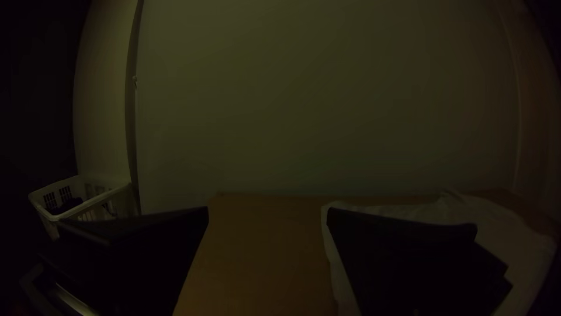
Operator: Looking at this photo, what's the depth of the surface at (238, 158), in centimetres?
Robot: About 59.6 centimetres
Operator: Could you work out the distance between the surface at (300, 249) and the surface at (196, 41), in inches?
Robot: About 25.3 inches
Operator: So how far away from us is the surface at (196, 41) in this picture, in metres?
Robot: About 0.538 metres
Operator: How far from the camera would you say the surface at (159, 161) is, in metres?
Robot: About 0.643 metres
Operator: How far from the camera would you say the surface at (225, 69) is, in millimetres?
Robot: About 547 millimetres
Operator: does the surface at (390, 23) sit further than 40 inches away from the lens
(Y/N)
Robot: N
